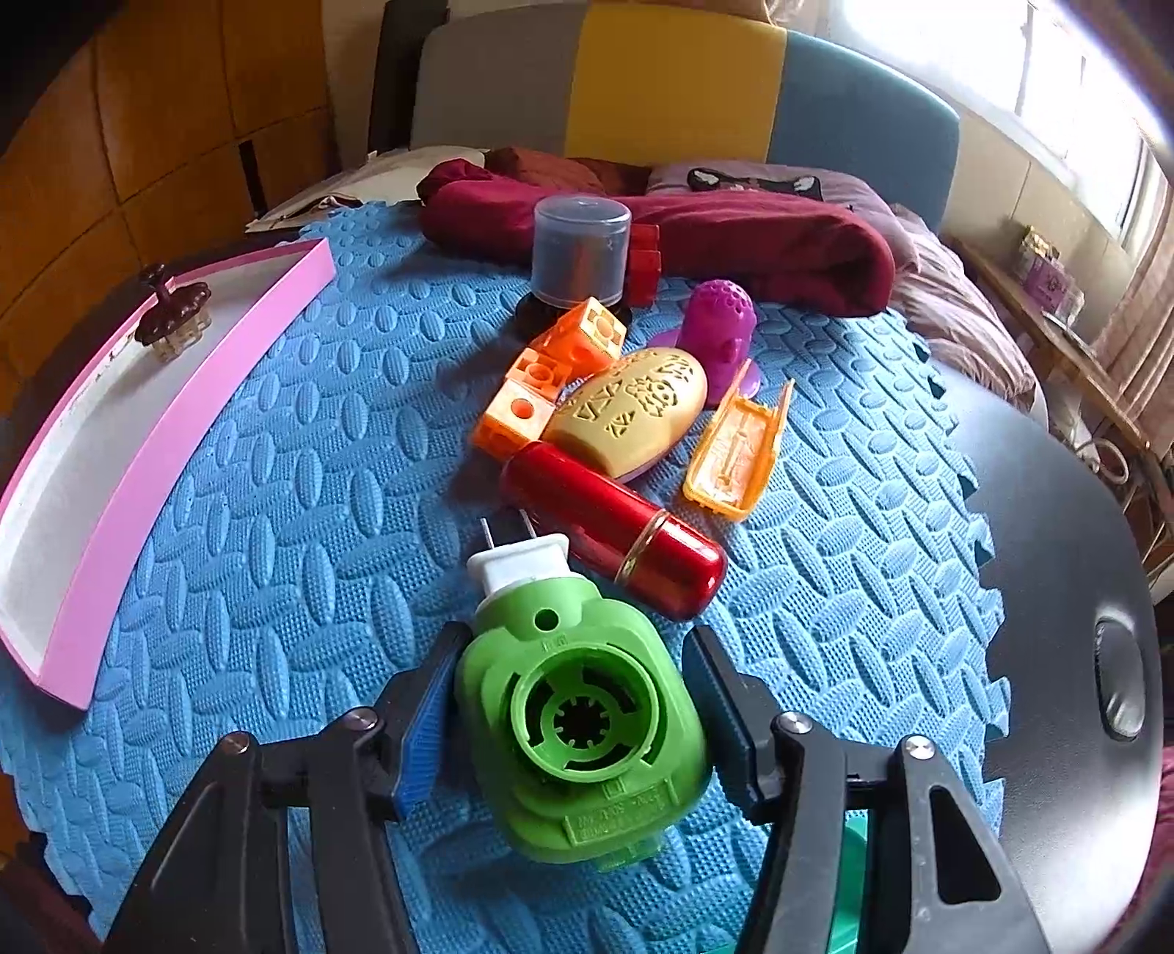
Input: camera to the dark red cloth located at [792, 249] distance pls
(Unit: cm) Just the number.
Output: 20.5
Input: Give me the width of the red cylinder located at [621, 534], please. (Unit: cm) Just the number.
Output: 2.4
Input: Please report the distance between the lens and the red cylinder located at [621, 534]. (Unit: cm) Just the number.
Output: 12.0
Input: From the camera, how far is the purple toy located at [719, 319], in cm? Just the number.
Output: 16.7
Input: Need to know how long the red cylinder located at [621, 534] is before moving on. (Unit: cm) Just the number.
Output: 7.0
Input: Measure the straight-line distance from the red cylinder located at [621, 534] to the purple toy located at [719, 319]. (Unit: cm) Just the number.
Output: 10.8
